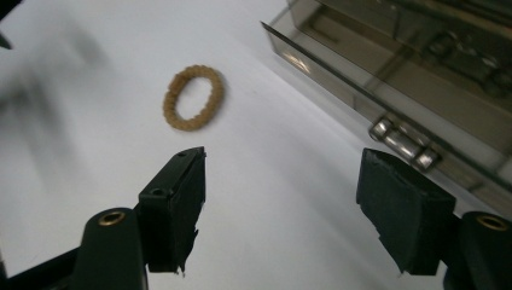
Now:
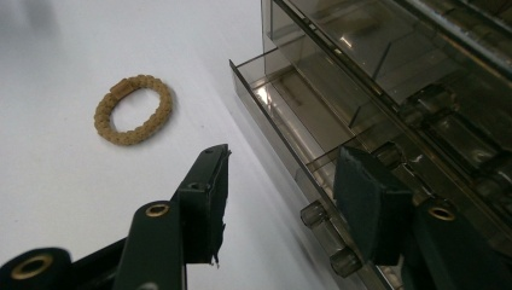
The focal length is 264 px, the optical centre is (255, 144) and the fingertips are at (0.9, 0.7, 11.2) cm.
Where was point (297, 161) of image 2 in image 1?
[352, 88]
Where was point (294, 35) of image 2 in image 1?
out of view
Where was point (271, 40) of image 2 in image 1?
out of view
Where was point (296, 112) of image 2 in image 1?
[336, 50]
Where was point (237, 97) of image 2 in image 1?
[277, 56]
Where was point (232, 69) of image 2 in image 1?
[266, 30]
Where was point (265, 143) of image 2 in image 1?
[316, 87]
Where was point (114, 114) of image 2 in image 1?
[177, 107]
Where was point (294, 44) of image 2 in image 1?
out of view
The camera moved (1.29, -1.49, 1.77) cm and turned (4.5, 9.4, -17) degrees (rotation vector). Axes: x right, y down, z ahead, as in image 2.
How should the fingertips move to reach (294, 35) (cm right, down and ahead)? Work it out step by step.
Match in image 1: out of view, so can't triangulate
Depth ≈ 11.8 cm
Right of the camera = (x − centre x) × depth / focal length = (294 − 255) × 11.8 / 264 = 1.7 cm
Down from the camera = (y − centre y) × depth / focal length = (35 − 144) × 11.8 / 264 = -4.9 cm
From the fingertips = (right, down, depth) − fingertips = (1.7, -4.9, 11.8) − (0.9, 0.7, 11.2) = (0.8, -5.6, 0.6) cm
Would the fingertips close on that exact spot? no
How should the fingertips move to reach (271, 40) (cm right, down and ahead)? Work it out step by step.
Match in image 1: out of view, so can't triangulate
Depth ≈ 15.8 cm
Right of the camera = (x − centre x) × depth / focal length = (271 − 255) × 15.8 / 264 = 1.0 cm
Down from the camera = (y − centre y) × depth / focal length = (40 − 144) × 15.8 / 264 = -6.2 cm
From the fingertips = (right, down, depth) − fingertips = (1.0, -6.2, 15.8) − (0.9, 0.7, 11.2) = (0.1, -6.9, 4.6) cm
Would the fingertips close on that exact spot? no
